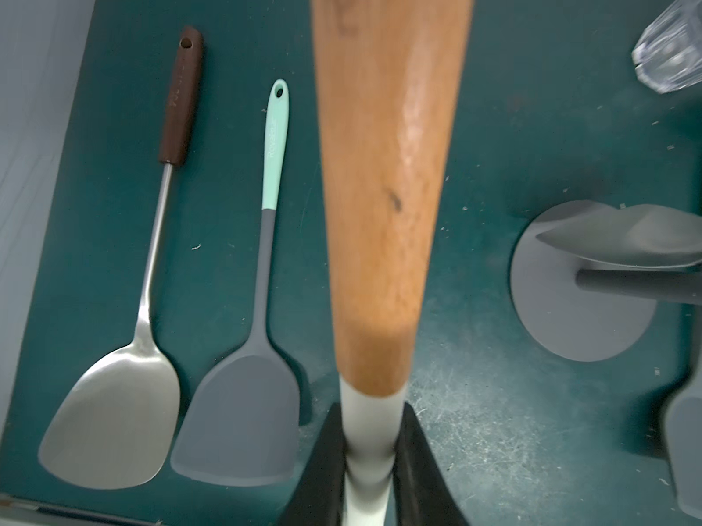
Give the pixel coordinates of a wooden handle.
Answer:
(385, 182)

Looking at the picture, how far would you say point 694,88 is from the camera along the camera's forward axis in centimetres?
26.1

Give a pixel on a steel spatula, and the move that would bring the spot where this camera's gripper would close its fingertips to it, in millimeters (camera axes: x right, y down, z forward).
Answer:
(111, 410), offset (-210, 70, 172)

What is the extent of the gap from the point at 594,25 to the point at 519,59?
0.083 meters

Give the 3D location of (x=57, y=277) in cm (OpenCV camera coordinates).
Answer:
(-26.3, 1.2, 28.1)

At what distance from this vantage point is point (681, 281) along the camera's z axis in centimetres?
17.2

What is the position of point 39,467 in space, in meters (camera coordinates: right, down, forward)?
(-0.271, 0.167, 0.279)

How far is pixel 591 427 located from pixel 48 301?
1.646 ft

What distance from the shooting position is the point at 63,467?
10.16 inches

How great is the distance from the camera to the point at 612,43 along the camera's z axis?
0.265 m

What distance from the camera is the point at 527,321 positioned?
262 mm

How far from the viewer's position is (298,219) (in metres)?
0.273

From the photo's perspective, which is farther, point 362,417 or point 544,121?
point 544,121

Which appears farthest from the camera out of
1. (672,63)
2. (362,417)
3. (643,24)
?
(643,24)

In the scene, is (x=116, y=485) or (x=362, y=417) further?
(x=116, y=485)

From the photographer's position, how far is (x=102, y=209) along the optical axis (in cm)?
28.0

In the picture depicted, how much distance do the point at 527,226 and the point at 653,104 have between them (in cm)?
16.9

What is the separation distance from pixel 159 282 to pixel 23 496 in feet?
0.675

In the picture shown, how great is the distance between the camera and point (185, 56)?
0.861ft
